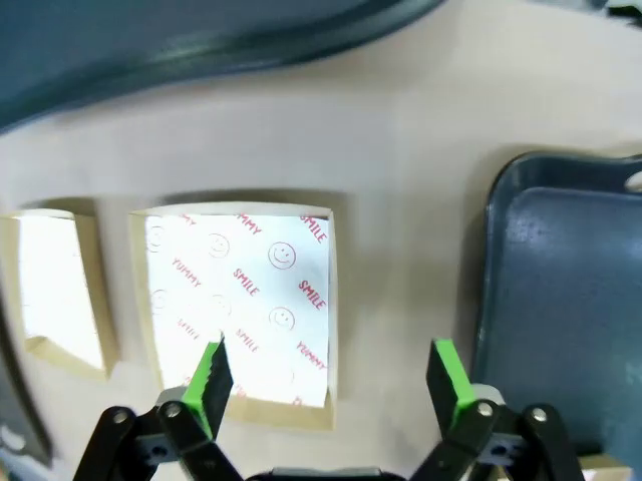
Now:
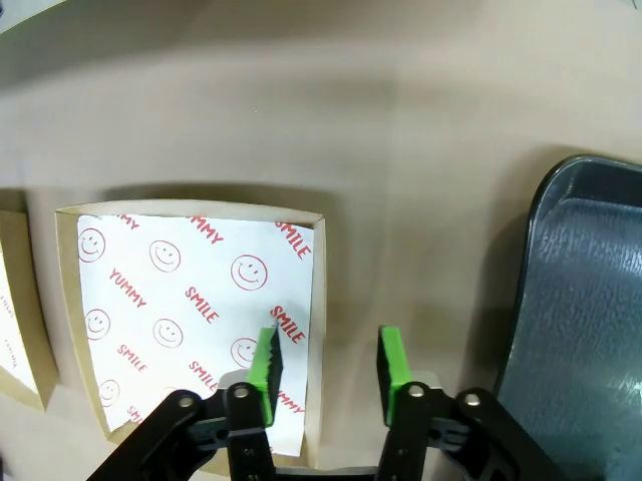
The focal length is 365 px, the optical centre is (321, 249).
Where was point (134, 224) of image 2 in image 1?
[192, 222]
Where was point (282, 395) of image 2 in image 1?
[309, 353]
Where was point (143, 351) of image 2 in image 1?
[198, 323]
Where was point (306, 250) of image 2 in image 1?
[323, 236]
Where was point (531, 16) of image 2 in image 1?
[494, 39]
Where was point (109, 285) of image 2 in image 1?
[172, 270]
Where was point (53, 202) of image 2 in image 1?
[120, 207]
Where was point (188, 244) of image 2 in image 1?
[235, 235]
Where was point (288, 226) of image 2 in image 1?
[309, 219]
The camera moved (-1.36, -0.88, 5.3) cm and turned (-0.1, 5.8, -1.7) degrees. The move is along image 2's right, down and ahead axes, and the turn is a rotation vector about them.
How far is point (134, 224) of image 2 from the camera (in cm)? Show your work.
In image 1: (192, 222)
Lens distortion: too large to triangulate
Estimated depth ≈ 16.4 cm
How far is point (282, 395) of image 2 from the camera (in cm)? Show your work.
In image 1: (309, 353)
Lens distortion: too large to triangulate
Estimated depth ≈ 18.2 cm
